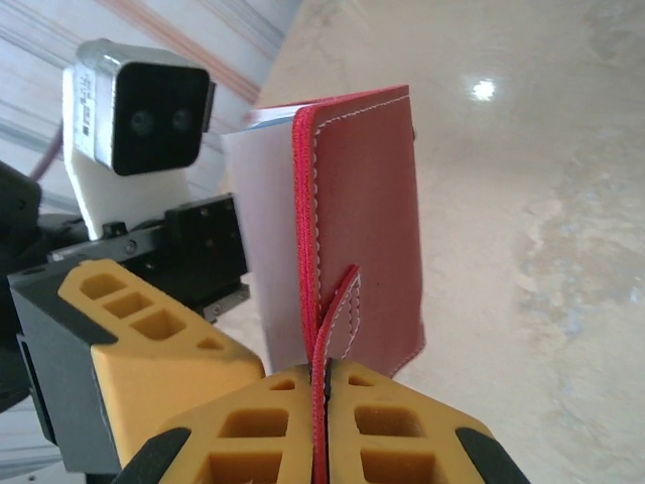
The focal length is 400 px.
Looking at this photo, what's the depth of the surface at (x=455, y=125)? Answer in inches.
15.7in
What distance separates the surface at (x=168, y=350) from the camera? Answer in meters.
0.094m
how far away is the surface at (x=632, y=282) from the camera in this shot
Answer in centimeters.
27.3cm
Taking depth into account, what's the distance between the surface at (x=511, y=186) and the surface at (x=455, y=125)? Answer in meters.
0.092m
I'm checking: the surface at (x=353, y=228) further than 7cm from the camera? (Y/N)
Y
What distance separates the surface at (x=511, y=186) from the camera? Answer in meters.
0.345m
